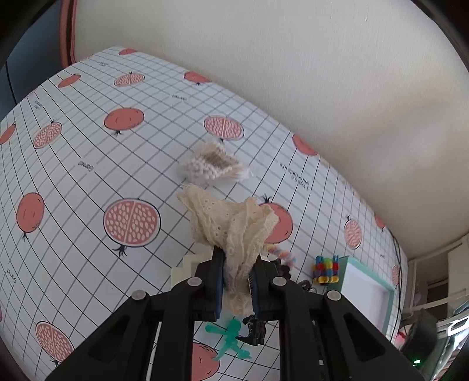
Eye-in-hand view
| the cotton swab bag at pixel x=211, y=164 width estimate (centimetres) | 7.5 |
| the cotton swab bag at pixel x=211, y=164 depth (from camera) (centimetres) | 20.9 |
